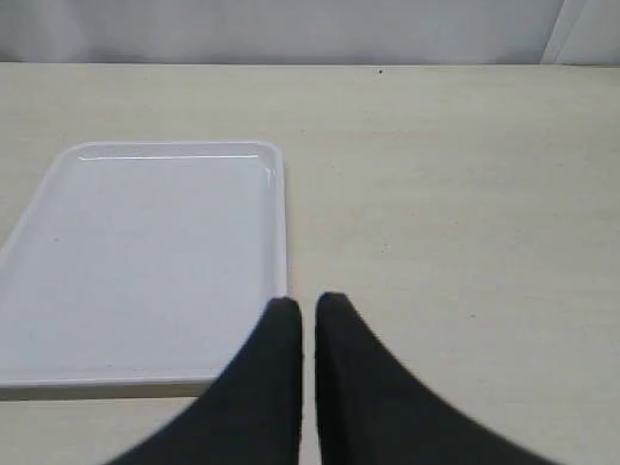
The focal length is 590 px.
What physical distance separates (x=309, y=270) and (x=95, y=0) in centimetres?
44.1

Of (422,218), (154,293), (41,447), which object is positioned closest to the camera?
(41,447)

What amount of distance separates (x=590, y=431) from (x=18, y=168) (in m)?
0.474

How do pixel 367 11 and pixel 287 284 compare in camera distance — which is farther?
pixel 367 11

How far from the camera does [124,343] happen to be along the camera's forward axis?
1.190ft

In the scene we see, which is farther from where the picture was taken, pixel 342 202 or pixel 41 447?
pixel 342 202

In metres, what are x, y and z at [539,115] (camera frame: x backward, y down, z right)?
(-0.622, -0.123, 0.239)

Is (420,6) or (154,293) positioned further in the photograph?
(420,6)

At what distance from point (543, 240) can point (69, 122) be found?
45.2cm

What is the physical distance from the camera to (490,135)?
584mm

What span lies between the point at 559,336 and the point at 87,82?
545 mm

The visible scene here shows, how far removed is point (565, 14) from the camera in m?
0.687

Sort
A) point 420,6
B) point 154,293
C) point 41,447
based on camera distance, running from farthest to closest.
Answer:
point 420,6 > point 154,293 > point 41,447

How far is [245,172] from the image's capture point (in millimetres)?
516

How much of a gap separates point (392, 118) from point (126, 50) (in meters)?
0.331

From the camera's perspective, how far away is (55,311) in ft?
1.250

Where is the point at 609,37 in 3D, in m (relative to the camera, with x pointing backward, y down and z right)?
(-0.707, -0.232, 0.355)

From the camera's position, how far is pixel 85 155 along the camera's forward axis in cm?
52.3

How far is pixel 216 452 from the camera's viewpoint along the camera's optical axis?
0.063m

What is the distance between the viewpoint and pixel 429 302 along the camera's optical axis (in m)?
0.401

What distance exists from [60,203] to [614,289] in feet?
1.376

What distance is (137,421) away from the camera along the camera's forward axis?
0.324m

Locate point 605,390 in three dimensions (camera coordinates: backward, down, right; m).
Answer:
(-0.352, 0.090, 0.168)
